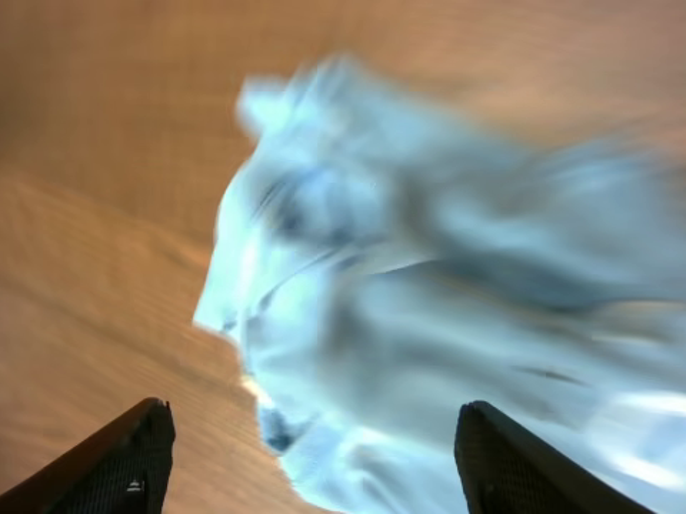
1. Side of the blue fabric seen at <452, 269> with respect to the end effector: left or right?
right
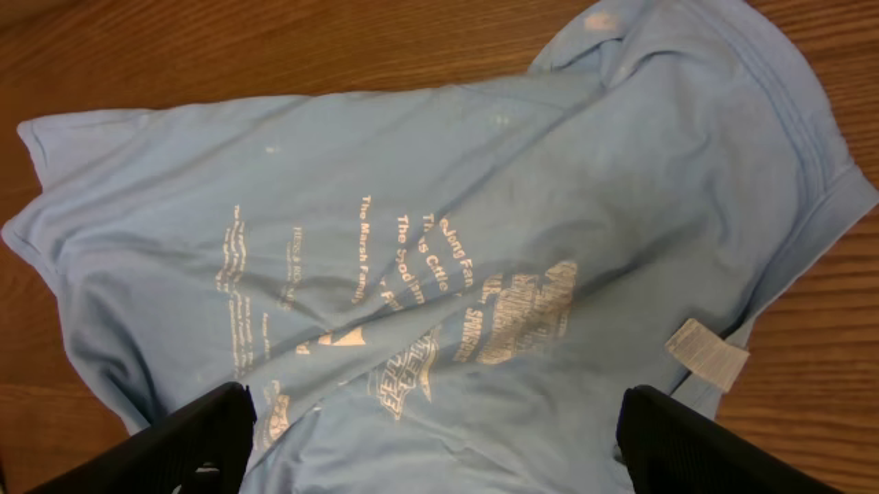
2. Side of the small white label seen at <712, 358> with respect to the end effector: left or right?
right
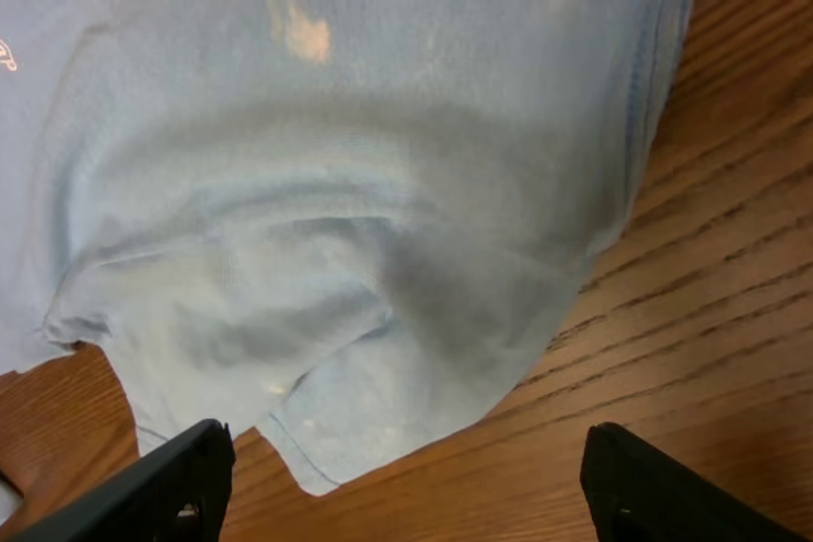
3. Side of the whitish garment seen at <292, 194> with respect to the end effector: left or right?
left
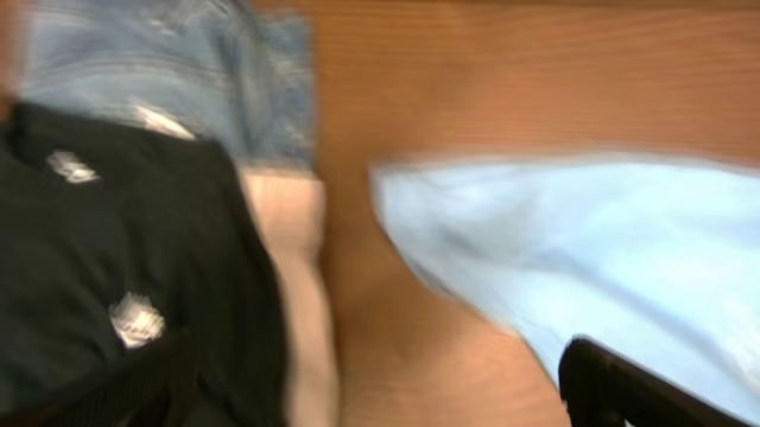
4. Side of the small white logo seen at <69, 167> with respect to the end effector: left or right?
left
